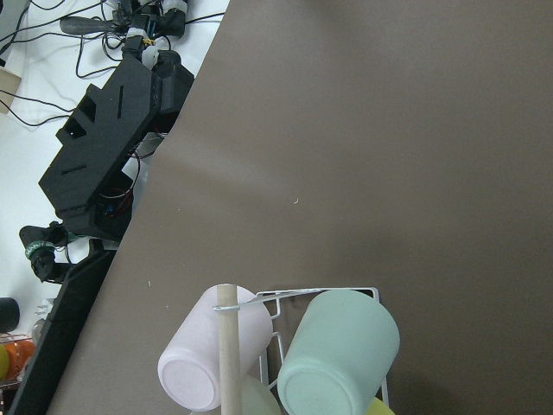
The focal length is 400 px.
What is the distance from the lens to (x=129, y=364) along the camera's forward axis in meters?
0.53

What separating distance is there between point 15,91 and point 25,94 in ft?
0.14

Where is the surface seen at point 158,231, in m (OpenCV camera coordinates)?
(-0.157, 0.028, 0.533)

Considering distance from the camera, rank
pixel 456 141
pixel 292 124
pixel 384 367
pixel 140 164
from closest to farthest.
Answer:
pixel 384 367
pixel 456 141
pixel 292 124
pixel 140 164

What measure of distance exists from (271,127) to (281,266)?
0.529 ft

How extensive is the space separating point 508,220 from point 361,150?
0.15 meters

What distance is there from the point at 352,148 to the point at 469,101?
11.6 cm

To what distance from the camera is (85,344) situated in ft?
1.89

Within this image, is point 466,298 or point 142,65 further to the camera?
point 142,65

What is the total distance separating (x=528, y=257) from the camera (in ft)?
1.10

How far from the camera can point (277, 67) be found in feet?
1.56

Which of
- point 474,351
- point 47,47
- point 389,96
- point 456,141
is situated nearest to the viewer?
point 474,351

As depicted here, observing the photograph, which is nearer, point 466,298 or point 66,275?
point 466,298

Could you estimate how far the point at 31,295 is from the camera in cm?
79.1

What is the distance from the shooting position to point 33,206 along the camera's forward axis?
2.692 ft

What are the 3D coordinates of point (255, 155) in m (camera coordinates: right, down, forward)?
(-0.025, -0.065, 0.474)

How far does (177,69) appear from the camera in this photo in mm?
559

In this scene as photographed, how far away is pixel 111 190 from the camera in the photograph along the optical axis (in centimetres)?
58.8

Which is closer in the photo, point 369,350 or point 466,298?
point 369,350

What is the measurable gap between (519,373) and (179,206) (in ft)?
1.32

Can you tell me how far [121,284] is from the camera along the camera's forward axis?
1.821 feet

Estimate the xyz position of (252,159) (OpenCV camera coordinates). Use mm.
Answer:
(-29, -60, 475)

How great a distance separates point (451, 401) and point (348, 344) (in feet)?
0.54
